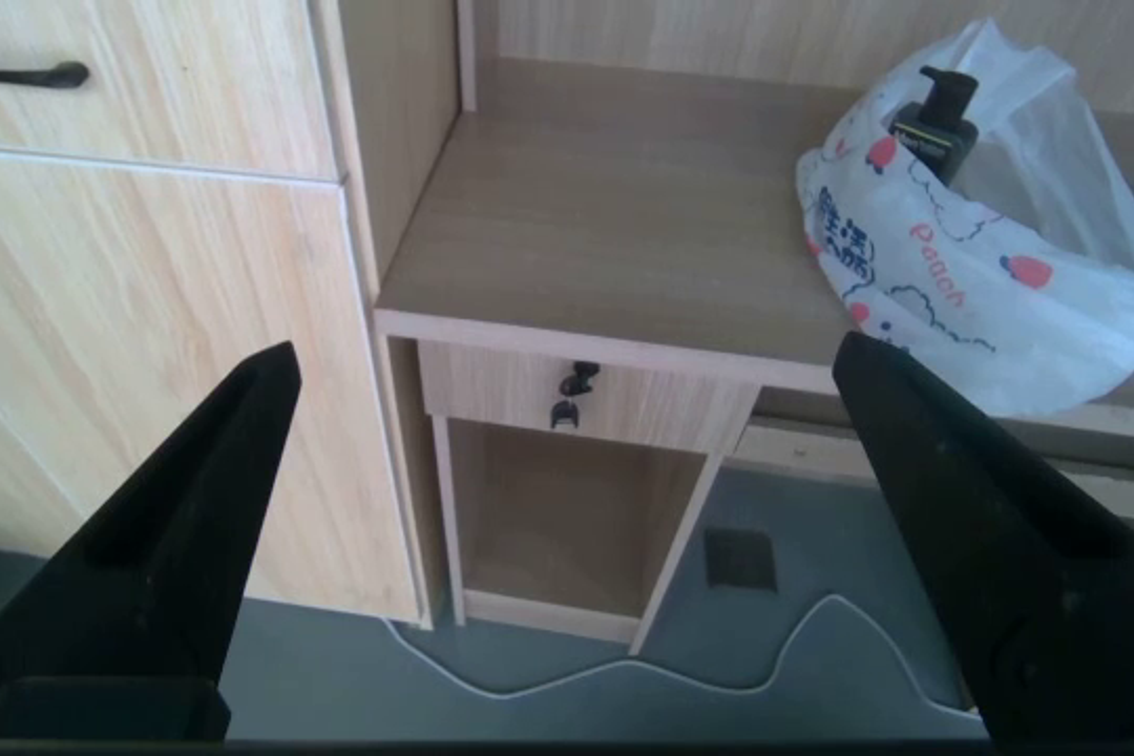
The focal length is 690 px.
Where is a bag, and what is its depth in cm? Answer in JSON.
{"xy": [1004, 274], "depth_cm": 44.0}
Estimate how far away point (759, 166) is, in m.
0.656
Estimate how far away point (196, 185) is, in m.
0.464
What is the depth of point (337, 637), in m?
1.025
